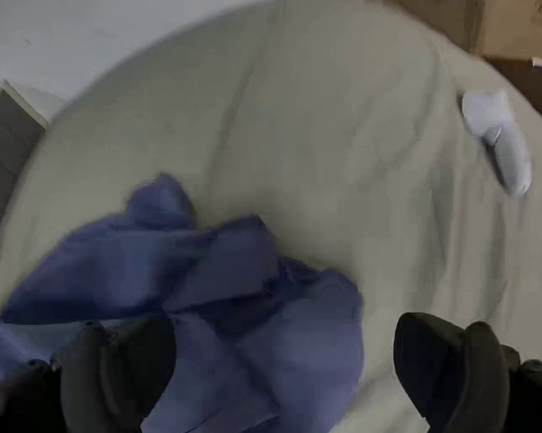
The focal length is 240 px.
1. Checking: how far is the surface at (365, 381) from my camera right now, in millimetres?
129 mm
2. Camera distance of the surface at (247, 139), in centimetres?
25.2 cm
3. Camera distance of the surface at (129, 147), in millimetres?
332 mm
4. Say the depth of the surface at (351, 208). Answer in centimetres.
18.4 cm
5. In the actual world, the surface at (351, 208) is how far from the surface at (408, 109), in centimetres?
13.5 cm
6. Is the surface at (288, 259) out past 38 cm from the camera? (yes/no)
no
